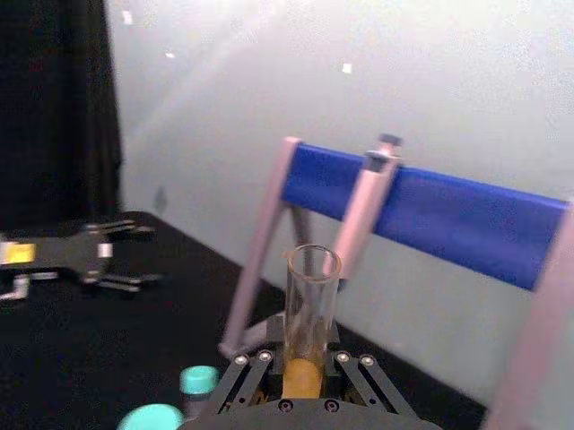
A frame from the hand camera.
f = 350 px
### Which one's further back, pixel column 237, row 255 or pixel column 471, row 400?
Pixel column 237, row 255 is more distant.

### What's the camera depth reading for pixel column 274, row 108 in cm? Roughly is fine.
55 centimetres.

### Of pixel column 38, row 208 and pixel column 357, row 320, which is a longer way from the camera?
Pixel column 38, row 208.

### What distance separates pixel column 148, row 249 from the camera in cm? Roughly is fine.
Its depth is about 70 centimetres.

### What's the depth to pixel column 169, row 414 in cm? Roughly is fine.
Depth: 21 centimetres.

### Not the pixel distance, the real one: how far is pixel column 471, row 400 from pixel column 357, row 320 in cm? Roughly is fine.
The distance is about 17 centimetres.

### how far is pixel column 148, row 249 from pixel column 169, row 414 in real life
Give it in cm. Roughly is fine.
Best guess: 53 centimetres.

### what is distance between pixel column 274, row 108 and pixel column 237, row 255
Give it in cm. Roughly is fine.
Straight line: 29 centimetres.

